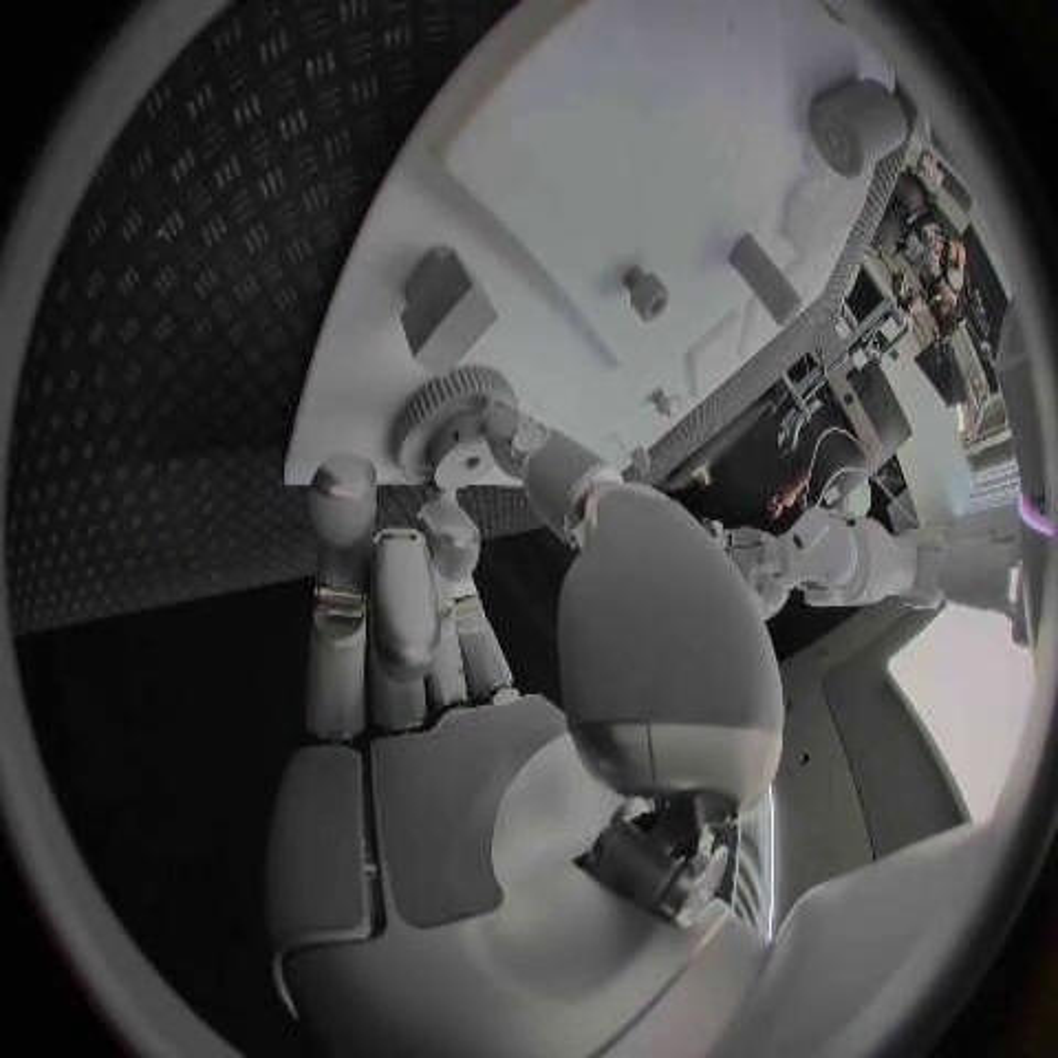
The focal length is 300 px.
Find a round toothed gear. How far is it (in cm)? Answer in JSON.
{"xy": [457, 402], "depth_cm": 11.4}
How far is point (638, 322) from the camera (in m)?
0.120
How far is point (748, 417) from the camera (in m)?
1.083
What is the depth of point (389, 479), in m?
0.146
